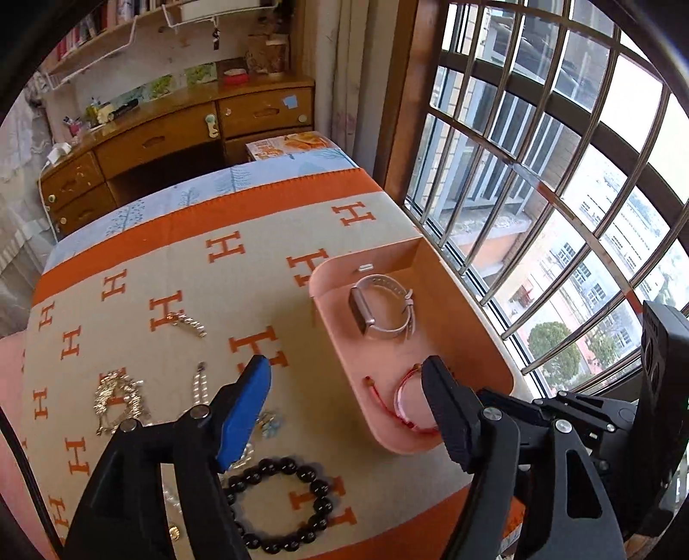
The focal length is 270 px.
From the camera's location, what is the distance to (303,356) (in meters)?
0.231

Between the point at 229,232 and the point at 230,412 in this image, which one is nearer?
the point at 230,412

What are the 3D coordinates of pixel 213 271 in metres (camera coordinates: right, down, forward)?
(-0.149, -0.025, 0.279)

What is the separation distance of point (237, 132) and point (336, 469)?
975mm

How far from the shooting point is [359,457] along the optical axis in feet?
0.600

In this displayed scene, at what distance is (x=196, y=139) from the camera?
70.3 centimetres

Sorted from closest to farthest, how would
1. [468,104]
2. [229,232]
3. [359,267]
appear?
[359,267] < [229,232] < [468,104]

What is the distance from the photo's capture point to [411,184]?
86.0 centimetres

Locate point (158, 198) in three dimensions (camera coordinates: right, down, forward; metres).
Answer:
(-0.326, -0.167, 0.365)

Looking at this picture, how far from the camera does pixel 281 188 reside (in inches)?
14.83

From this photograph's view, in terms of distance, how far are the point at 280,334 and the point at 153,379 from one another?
0.140m

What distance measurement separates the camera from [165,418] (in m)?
0.182

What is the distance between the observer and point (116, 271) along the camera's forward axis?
26.9 centimetres

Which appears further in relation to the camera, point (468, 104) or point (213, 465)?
point (468, 104)

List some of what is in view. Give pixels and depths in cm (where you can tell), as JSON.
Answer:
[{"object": "blanket", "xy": [181, 275], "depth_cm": 27.2}, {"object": "barred window", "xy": [560, 172]}, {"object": "wooden desk", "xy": [172, 129], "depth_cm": 62.8}]

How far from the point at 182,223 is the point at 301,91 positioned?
0.712m

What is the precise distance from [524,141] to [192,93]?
113.3cm

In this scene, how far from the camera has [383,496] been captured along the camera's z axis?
0.163 meters
